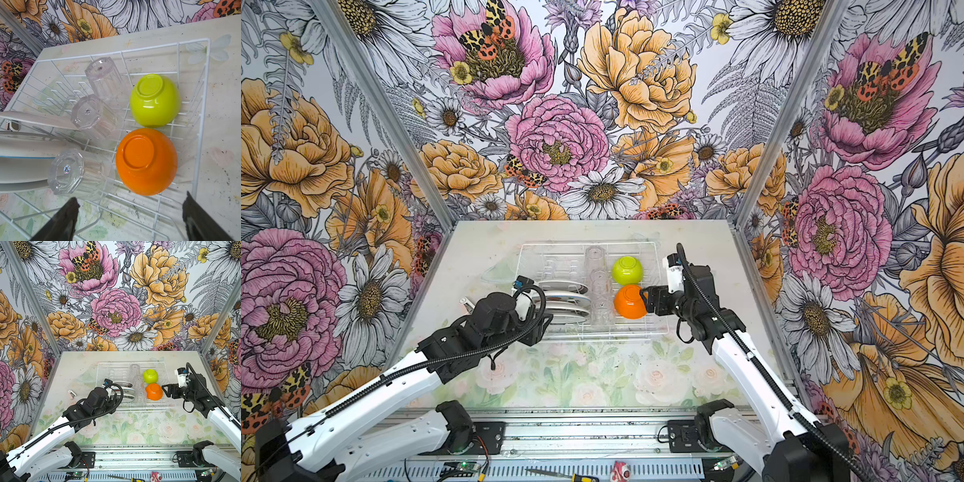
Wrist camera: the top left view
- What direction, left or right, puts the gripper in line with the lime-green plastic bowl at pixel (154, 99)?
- right
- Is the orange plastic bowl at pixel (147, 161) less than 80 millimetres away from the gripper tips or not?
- nope
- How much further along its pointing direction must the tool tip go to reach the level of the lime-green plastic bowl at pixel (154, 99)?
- ~179 millimetres
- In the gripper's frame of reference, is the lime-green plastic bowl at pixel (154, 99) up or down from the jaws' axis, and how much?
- up: 18 millimetres
